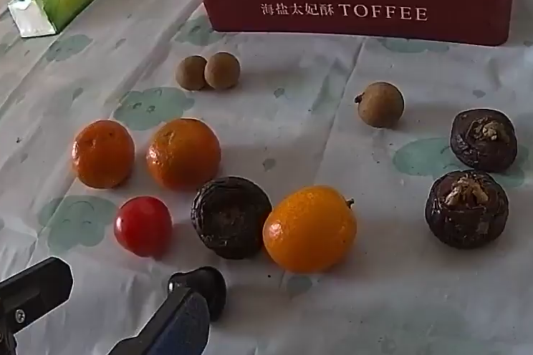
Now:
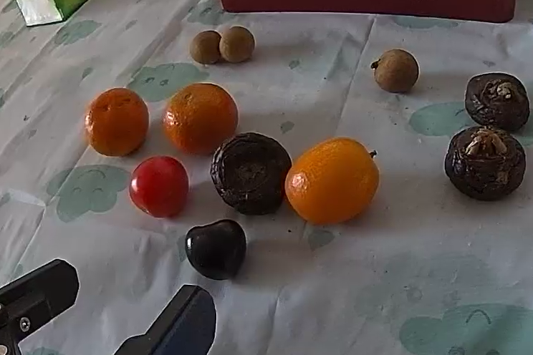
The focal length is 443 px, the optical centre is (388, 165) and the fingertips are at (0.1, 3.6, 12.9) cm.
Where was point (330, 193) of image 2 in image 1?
[307, 244]
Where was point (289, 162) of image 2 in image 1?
[268, 207]
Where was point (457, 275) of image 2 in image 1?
[432, 327]
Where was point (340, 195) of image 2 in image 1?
[317, 246]
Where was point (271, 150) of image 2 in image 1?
[250, 195]
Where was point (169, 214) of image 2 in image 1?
[153, 254]
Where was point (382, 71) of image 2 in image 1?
[366, 106]
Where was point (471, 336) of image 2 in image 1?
out of view
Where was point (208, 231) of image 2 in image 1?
[188, 278]
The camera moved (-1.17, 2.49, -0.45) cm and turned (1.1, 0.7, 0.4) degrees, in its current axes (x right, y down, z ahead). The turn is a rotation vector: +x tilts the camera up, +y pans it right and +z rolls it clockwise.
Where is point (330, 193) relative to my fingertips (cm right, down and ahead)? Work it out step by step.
In image 1: (307, 244)
Lens distortion: small
Corrected for the turn = (307, 244) rotated by (-1.1, -0.7, -0.4) degrees = (302, 254)
Shift in y = 254 - 193 = 61 px
Pixels from centre = 254 - 165 = 89 px
Depth = (focal length × move down - pixels from centre × move ahead) / shift = (443 × 2.49 - 89 × (-0.45)) / 61 = (1103.07 - (-40.05)) / 61 = 1143.12 / 61 = 18.7 cm
Right of the camera = (x - centre x) × depth / focal length = (330 - 388) × 18.7 / 443 = -2.4 cm
Down from the camera = (y - centre y) × depth / focal length = (193 - 165) × 18.7 / 443 = 1.2 cm
Offset = (right, down, depth) - fingertips = (-2.4, 1.2, 18.7) - (0.1, 3.6, 12.9) = (-2.5, -2.4, 5.8) cm
Would the fingertips close on that exact spot? no
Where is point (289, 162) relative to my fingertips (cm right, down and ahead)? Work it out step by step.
In image 1: (268, 207)
Lens distortion: small
Corrected for the turn = (268, 207) rotated by (-1.1, -0.7, -0.4) degrees = (262, 217)
Shift in y = 217 - 162 = 55 px
Pixels from centre = 217 - 165 = 52 px
Depth = (focal length × move down - pixels from centre × move ahead) / shift = (443 × 2.49 - 52 × (-0.45)) / 55 = (1103.07 - (-23.4)) / 55 = 1126.47 / 55 = 20.5 cm
Right of the camera ≈ -4.7 cm
Down from the camera ≈ -0.2 cm
Offset = (right, down, depth) - fingertips = (-4.7, -0.2, 20.5) - (0.1, 3.6, 12.9) = (-4.8, -3.8, 7.6) cm
Would the fingertips close on that exact spot? no
